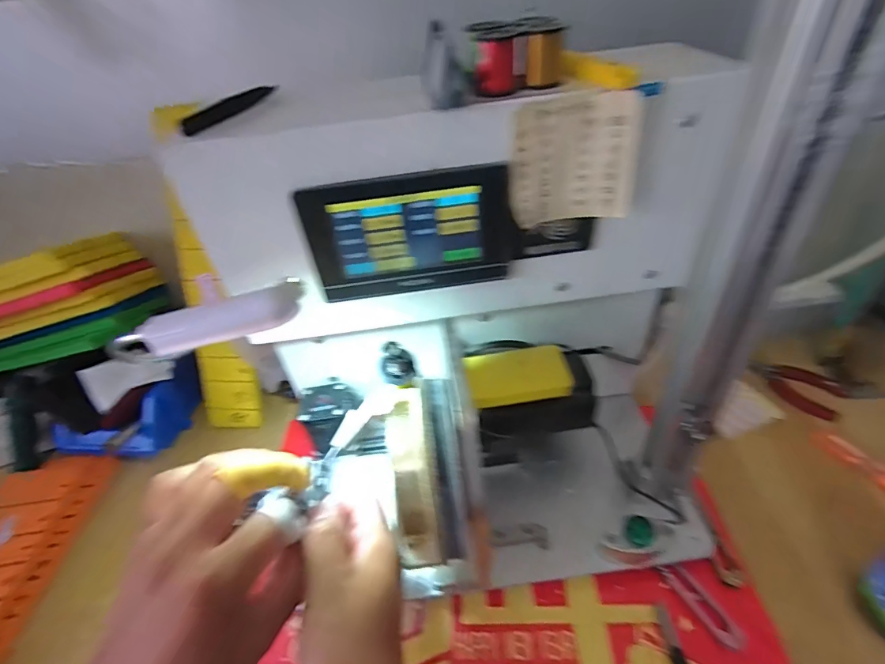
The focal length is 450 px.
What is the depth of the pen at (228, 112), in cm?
29.1
